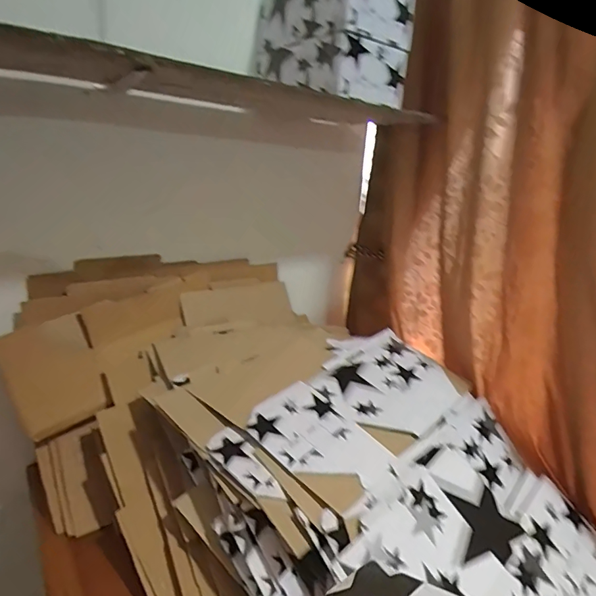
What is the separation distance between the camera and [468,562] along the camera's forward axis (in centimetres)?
57.5

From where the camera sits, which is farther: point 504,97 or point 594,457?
point 594,457

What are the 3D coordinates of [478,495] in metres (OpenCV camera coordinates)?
(0.256, 0.279, 0.640)

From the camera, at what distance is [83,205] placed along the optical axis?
744 mm

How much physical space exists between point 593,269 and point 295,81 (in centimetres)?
58.8

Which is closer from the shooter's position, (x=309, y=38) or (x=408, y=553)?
(x=408, y=553)

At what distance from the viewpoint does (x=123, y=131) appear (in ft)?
2.337

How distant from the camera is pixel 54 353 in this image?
0.840 m

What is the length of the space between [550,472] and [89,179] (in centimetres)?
97.4

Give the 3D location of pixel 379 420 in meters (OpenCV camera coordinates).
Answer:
(0.130, 0.192, 0.718)

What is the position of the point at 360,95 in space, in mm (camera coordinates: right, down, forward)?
(104, -334, 730)

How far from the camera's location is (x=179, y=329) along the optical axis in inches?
36.16

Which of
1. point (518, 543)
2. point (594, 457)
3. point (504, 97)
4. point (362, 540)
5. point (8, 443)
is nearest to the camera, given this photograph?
point (362, 540)

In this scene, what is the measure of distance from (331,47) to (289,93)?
0.608 ft

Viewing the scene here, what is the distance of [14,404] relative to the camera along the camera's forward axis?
2.910 ft

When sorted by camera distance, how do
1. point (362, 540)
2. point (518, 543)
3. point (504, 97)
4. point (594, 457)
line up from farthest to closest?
1. point (594, 457)
2. point (504, 97)
3. point (518, 543)
4. point (362, 540)

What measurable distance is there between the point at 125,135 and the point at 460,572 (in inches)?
30.63

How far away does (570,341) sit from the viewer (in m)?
0.782

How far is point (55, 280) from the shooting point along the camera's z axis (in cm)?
82.5

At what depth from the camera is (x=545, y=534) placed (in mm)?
645

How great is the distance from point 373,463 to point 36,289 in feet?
2.086

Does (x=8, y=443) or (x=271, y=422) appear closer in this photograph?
(x=271, y=422)

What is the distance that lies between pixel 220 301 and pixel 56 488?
0.439 metres
